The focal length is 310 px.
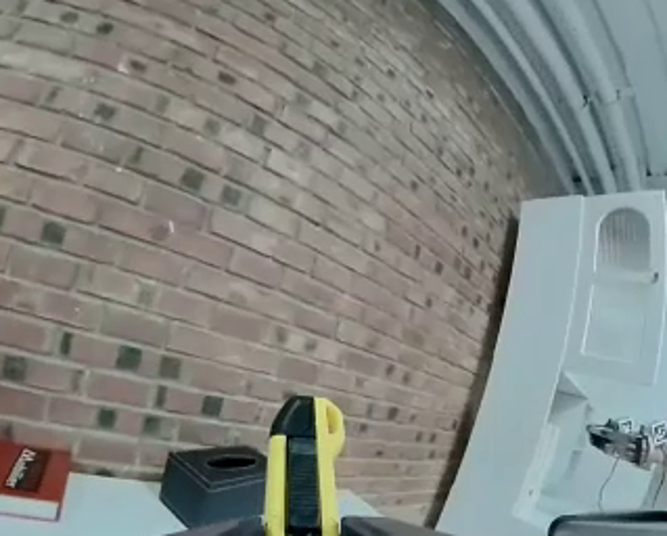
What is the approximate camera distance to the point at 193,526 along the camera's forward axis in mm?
329

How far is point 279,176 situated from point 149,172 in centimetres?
25.8

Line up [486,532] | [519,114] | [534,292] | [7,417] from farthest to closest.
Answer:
[519,114], [534,292], [486,532], [7,417]

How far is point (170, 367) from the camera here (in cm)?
50.0

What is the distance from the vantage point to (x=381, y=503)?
0.80 m

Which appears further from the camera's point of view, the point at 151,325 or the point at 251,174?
the point at 251,174

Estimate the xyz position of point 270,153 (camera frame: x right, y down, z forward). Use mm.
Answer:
(-125, -242, 668)

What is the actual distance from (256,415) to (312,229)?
16.69 inches

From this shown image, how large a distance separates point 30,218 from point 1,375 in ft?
0.85

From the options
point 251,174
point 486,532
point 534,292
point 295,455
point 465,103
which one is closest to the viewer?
point 295,455

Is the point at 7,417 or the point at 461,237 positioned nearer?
the point at 7,417

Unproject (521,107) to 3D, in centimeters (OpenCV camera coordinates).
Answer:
(94.7, -85.5, 153.3)

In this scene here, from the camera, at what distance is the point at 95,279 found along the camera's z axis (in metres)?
0.44

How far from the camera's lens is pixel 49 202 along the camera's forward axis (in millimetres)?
411

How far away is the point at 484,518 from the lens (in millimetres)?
783

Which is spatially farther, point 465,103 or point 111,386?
point 465,103

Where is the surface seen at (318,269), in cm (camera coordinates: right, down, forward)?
(-3.2, 0.2, 71.7)

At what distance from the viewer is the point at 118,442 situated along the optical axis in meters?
0.42

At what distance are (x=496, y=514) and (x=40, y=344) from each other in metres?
1.28

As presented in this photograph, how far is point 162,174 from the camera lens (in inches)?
20.94

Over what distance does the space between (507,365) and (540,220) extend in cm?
57.4

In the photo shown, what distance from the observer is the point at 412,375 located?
35.25 inches

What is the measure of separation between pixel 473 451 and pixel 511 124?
1415 millimetres
